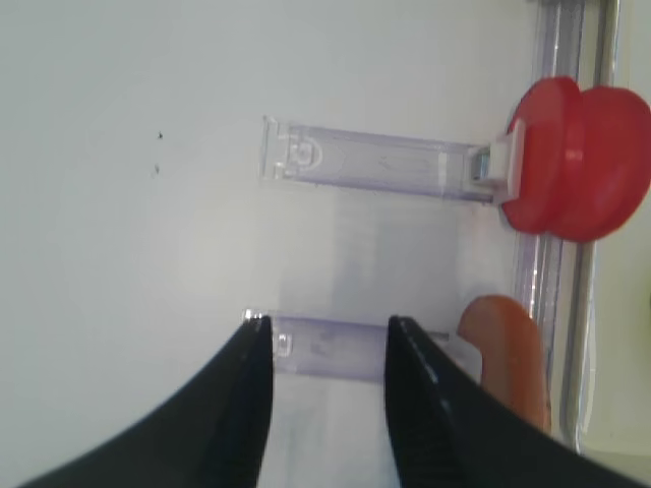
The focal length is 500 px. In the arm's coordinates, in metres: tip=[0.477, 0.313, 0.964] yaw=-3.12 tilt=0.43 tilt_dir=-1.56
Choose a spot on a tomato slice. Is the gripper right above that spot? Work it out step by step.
Tomato slice: pixel (550, 112)
Spot straight below the gripper: (324, 284)
Gap right in the picture ≈ 0.110 m
Gap up in the picture ≈ 0.088 m
Picture right, in the arm's axes = (cos(yaw), sin(yaw)) = (cos(-3.12), sin(-3.12)) = (-1.000, -0.022)
Picture up, in the arm's axes = (-sin(yaw), cos(yaw)) = (0.022, -1.000)
Move = gap right × picture right + gap up × picture up = 0.110 × (-1.000, -0.022) + 0.088 × (0.022, -1.000) = (-0.108, -0.090) m
New position = tip + move = (0.477, 0.313) + (-0.108, -0.090) = (0.369, 0.223) m
Distance to move = √((-0.108)² + (-0.090)²) = 0.141 m
Lined up (within 0.02 m)? 0.141 ≥ 0.02, so no
